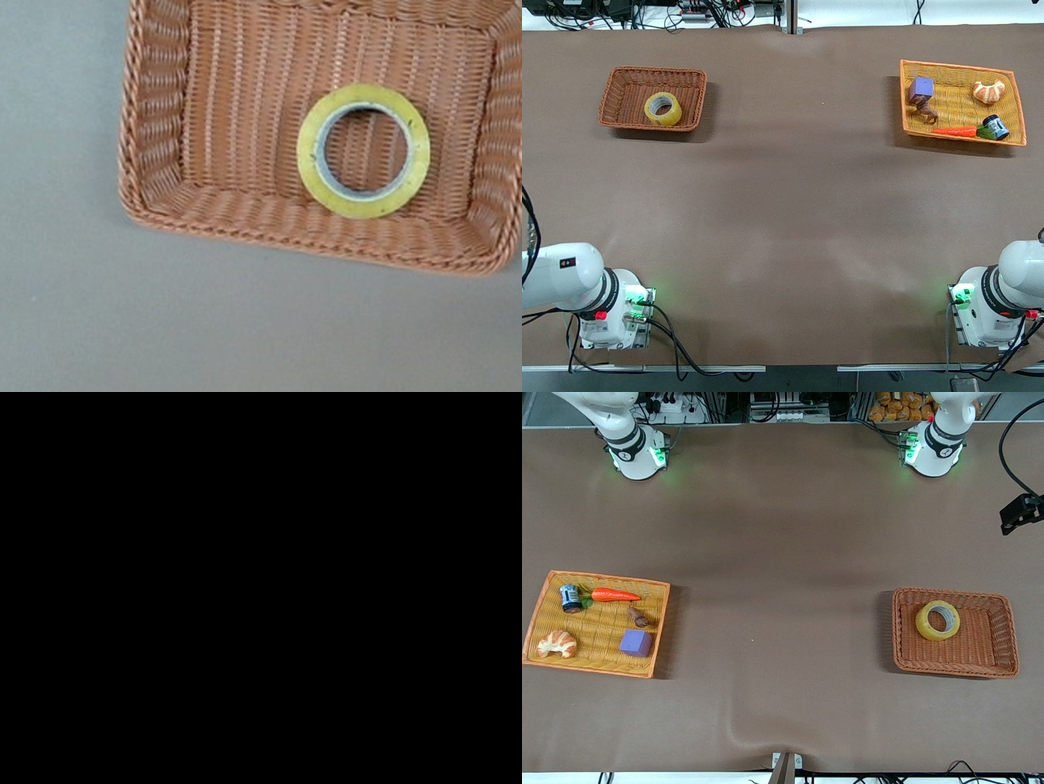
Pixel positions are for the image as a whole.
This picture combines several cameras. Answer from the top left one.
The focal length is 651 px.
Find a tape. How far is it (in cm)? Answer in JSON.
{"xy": [365, 208], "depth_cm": 58.4}
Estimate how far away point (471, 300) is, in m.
0.619
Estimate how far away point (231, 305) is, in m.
0.633
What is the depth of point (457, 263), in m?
0.555
